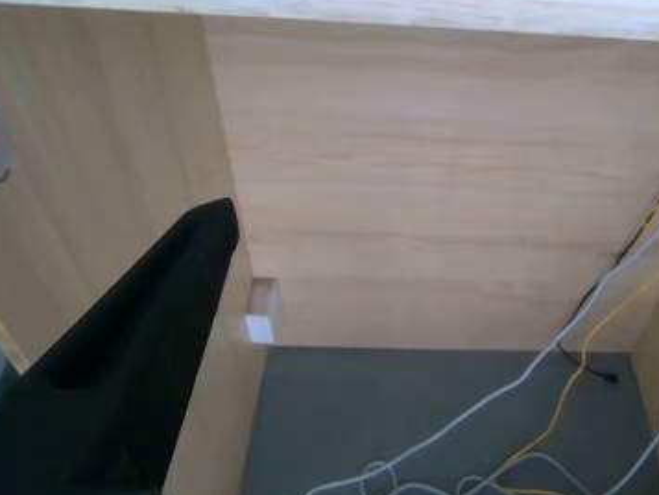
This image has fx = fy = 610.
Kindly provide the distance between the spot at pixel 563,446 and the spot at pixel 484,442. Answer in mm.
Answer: Straight line: 137 mm.
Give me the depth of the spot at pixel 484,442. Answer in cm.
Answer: About 100.8 cm.
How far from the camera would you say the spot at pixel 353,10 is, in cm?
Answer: 22.4 cm or so.
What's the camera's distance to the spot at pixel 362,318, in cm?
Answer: About 107.7 cm.
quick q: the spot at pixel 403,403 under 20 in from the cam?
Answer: No
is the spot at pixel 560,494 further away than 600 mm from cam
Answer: Yes
